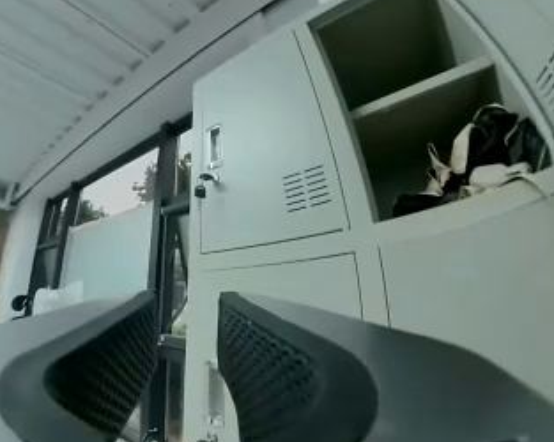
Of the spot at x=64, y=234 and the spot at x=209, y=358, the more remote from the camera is the spot at x=64, y=234.
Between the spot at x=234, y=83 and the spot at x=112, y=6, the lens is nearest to the spot at x=234, y=83.
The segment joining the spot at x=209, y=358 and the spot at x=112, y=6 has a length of 1826 millimetres.
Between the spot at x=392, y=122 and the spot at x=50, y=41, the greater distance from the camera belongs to the spot at x=50, y=41.
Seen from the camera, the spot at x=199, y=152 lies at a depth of 546 millimetres.
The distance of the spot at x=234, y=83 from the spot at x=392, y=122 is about 332 millimetres.
